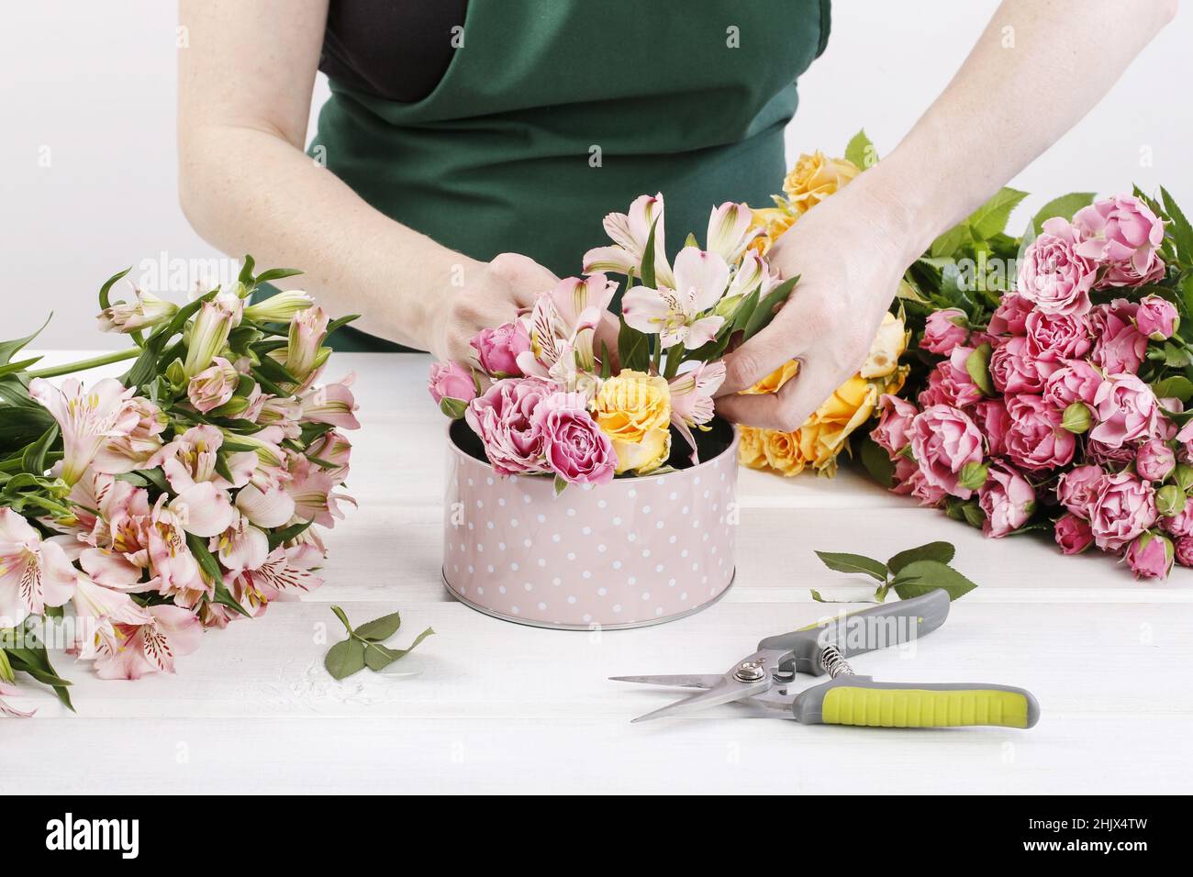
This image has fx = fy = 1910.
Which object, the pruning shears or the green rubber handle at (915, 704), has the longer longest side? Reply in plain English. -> Larger one: the pruning shears.
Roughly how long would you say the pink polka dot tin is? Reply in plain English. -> I'd guess 136 mm.
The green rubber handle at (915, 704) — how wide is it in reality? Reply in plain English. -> My estimate is 17 mm.
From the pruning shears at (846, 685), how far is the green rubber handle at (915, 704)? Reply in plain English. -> I get 31 mm.
